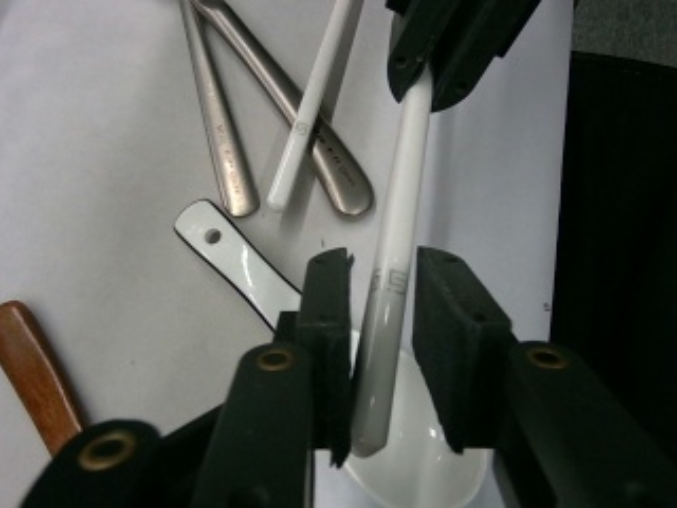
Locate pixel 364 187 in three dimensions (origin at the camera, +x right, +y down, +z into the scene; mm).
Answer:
(10, -25, 173)

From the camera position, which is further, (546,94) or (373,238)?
(546,94)

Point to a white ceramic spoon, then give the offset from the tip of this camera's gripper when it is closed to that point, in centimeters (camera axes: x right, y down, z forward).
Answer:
(223, 248), offset (-5.1, -0.9, 4.6)

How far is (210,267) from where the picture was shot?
170 millimetres

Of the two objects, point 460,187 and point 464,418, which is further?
point 460,187

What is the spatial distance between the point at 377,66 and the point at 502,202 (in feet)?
0.255

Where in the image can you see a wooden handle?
[28,371]

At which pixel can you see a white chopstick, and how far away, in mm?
(403, 180), 111 mm

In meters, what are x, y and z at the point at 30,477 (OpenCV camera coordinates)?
(-0.100, 0.073, 0.149)

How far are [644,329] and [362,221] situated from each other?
126mm

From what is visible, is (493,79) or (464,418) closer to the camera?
(464,418)

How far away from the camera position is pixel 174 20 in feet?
0.653

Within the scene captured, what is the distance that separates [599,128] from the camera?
23.8 centimetres

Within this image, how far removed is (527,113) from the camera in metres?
0.191

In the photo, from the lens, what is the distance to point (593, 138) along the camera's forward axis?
0.767 feet

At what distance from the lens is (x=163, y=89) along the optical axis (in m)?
0.189

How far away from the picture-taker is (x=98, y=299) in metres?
0.166

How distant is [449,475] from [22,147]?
196 mm

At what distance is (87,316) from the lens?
0.538 ft

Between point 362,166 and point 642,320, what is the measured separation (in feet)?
0.438
